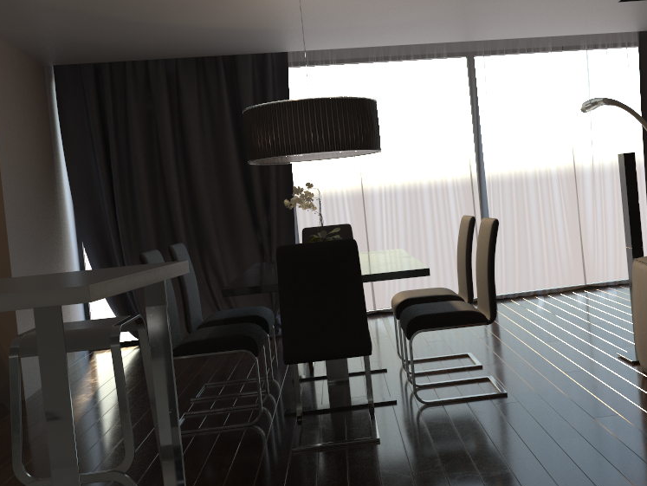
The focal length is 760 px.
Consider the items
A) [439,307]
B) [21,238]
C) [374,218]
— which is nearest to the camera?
[439,307]

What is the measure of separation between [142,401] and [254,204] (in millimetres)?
2670

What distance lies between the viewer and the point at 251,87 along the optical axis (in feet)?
23.0

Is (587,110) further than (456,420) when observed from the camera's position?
Yes

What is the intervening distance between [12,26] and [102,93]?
5.68 ft

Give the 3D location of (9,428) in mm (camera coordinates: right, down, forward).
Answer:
(-1819, 1077, 4733)

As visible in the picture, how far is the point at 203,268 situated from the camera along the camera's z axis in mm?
7095

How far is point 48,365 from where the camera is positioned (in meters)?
1.87

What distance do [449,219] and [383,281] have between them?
0.90m

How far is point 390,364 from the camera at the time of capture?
522cm

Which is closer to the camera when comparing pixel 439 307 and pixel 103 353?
pixel 439 307

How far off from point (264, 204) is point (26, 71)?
2235 millimetres

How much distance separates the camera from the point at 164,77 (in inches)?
272

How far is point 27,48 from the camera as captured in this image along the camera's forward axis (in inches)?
236

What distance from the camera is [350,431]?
3815 mm

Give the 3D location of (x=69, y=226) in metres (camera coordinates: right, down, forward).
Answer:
(-2.21, -0.15, 7.00)

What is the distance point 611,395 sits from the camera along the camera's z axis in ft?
12.7

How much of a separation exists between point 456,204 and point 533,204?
0.82 metres

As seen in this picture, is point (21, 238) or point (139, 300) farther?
point (139, 300)

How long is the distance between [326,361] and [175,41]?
3.11 m

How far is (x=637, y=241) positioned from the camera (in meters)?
4.47

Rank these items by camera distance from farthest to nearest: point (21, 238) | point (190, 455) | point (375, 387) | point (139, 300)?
point (139, 300)
point (21, 238)
point (375, 387)
point (190, 455)

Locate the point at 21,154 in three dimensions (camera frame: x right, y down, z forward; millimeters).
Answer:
(-2190, -651, 5835)
